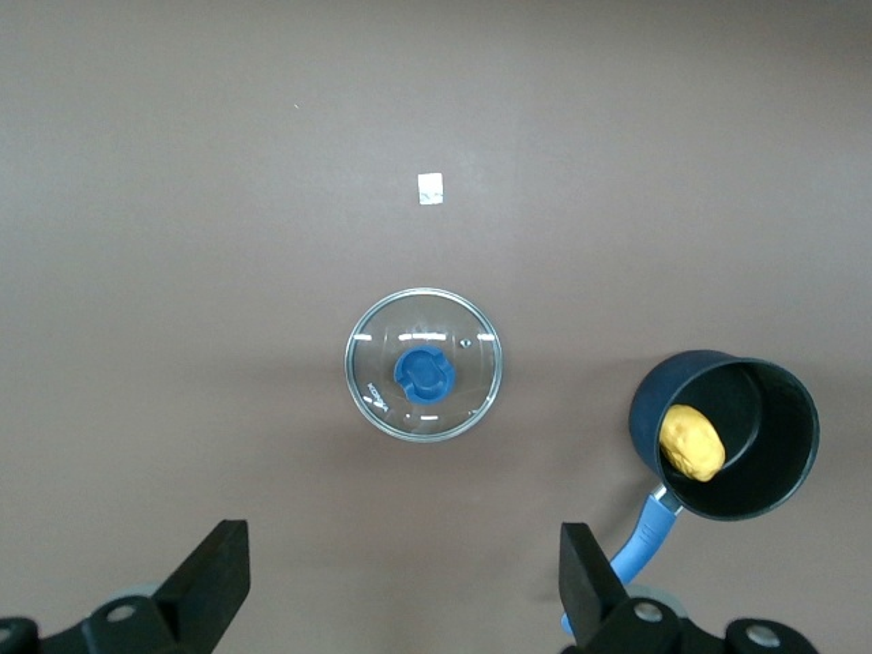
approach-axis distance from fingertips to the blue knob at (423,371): 37 centimeters
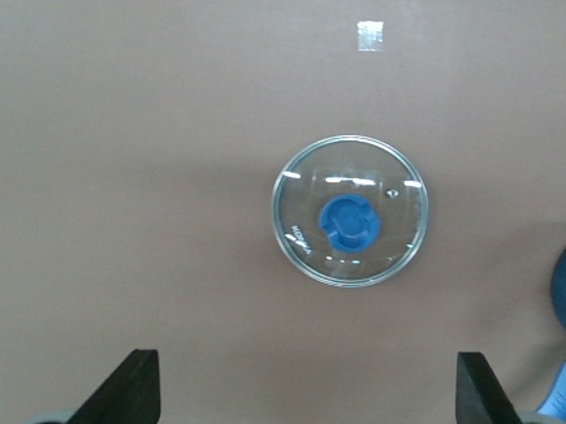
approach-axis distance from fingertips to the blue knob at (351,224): 34 centimeters
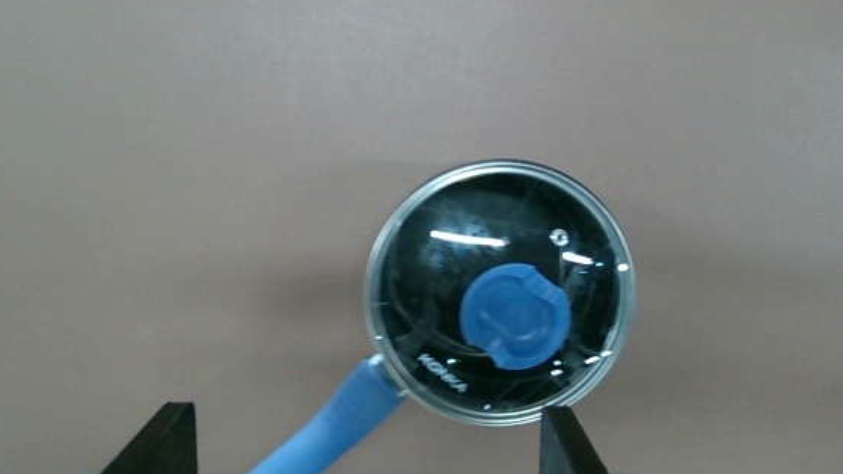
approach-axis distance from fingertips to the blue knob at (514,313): 16 centimeters
